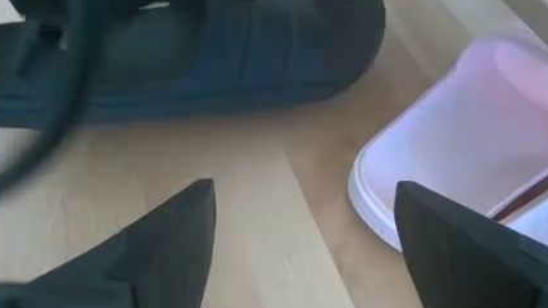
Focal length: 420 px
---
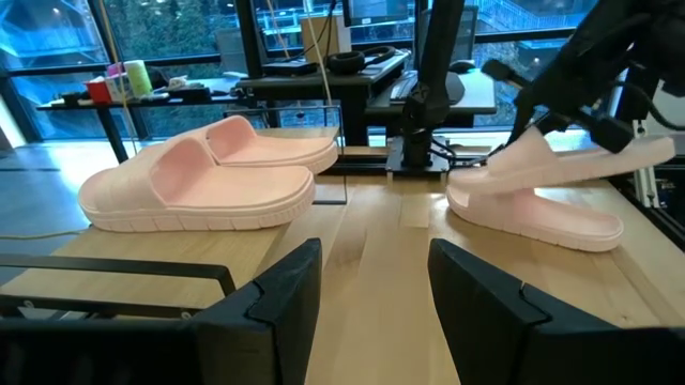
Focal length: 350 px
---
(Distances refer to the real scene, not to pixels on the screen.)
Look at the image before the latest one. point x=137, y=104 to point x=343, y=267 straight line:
0.152 m
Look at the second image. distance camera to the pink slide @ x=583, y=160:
0.428 m
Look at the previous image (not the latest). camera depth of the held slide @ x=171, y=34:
0.222 m
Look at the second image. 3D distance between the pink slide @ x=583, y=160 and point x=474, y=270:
0.442 m
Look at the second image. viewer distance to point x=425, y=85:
0.628 m
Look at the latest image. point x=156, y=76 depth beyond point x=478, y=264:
2.463 m
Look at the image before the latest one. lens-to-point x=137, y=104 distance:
0.229 m
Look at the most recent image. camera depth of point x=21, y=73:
3.646 m
